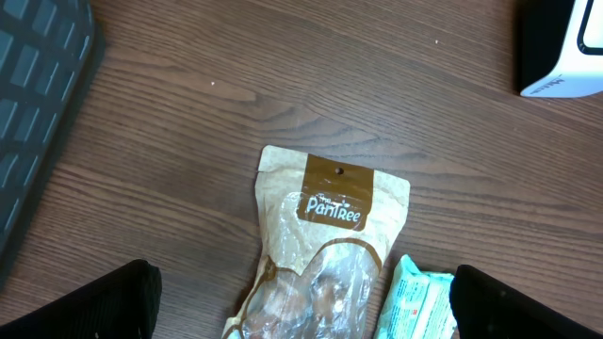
How far off is the point at (523, 224) from whoever took this picture? (in cm) No need to be exact. Leave out the unit. 33
Give me the direct distance from the point at (558, 49) to the point at (186, 203). (in cm) No need to be exact. Leave out the unit. 38
From the viewpoint of this shot, is the point at (556, 88) under 20 cm away? No
Say the depth of the point at (186, 203). (in cm) No need to be exact. Leave out the unit. 30
The point at (45, 52) is how far from the camera? (in cm) No need to be exact. Leave out the unit. 21
Estimate, in the real 3D scene, the distance from the point at (480, 76) to the point at (556, 88). (in cm) No need to be exact. Leave out the unit. 7
When you look at this photo, can you tell me which of the two, the point at (480, 76) or the point at (558, 49), is positioned farther away from the camera that took it? point at (480, 76)
Please report the distance between the lens and the point at (386, 316). (in cm) No need to be exact. Leave out the unit. 29
